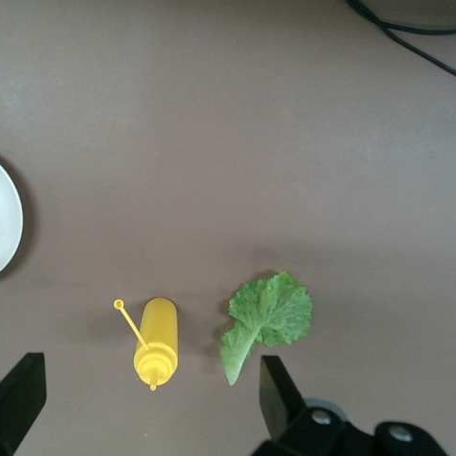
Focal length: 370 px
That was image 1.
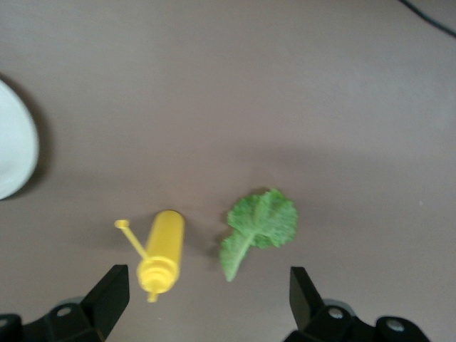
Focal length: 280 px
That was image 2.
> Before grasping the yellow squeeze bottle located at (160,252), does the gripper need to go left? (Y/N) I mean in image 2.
Y
